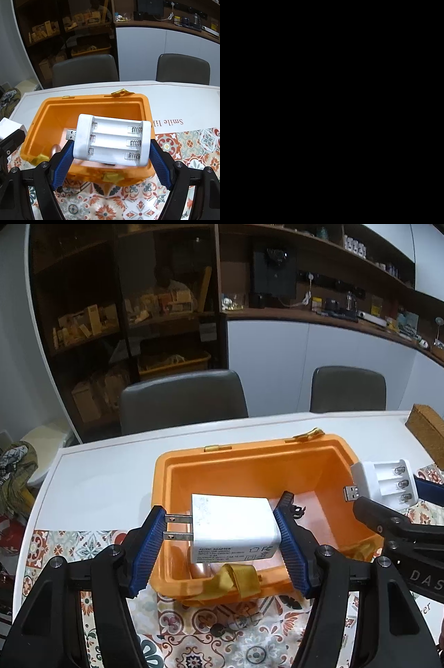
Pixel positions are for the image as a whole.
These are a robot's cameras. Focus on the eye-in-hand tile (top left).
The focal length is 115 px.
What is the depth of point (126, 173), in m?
0.163
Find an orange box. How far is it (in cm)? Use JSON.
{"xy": [91, 104], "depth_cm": 29.6}
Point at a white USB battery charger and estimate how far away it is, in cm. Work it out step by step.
Location: (112, 139)
Edge pixels: (109, 164), (114, 118)
Apparent size = √((114 - 109)² + (164 - 118)²) = 46 px
True size ≈ 4.7 cm
Depth = focal length × true size / apparent size = 115 × 4.7 / 46 = 11.8 cm
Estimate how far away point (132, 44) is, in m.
0.749
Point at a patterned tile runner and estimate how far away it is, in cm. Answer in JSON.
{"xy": [203, 145], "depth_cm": 30.2}
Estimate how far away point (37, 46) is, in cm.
87.8
